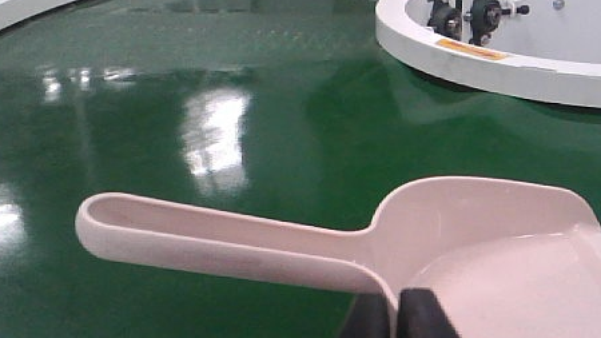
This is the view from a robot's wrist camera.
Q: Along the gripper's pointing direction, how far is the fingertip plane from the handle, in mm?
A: 121 millimetres
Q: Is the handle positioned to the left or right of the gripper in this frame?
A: left
